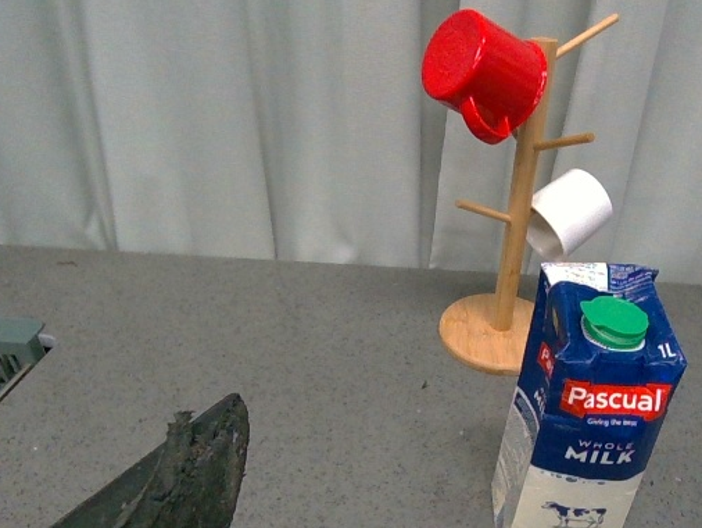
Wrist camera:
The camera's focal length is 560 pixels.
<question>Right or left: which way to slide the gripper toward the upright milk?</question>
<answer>Right.</answer>
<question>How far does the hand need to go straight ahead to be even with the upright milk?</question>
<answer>5.4 inches.</answer>
